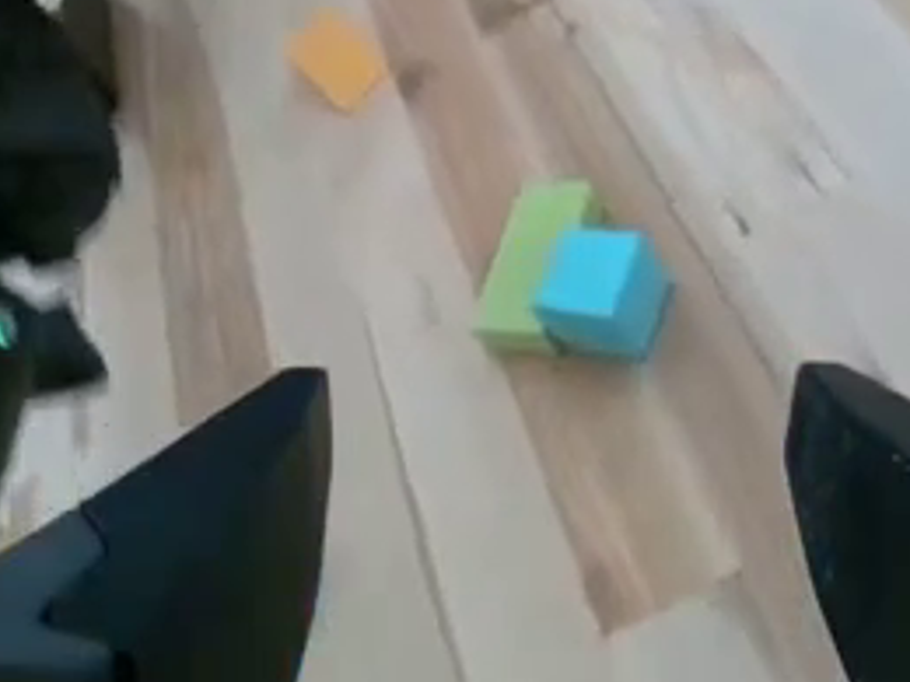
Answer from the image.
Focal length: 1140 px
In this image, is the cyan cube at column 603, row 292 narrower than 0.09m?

Yes

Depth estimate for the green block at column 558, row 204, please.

0.400m

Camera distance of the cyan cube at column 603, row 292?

0.350m

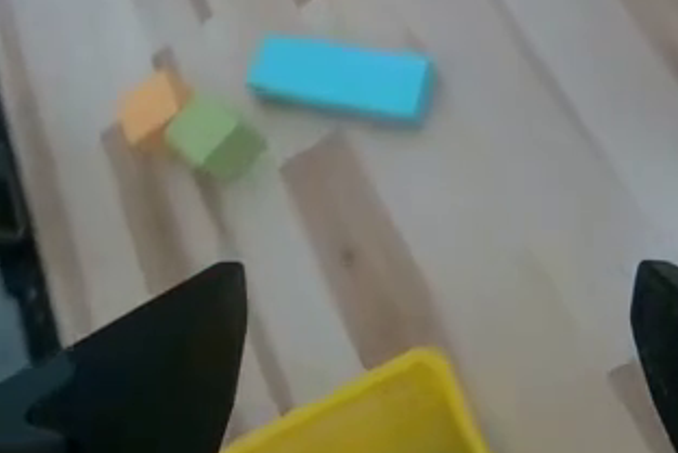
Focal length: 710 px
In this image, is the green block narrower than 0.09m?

Yes

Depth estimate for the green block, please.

0.330m

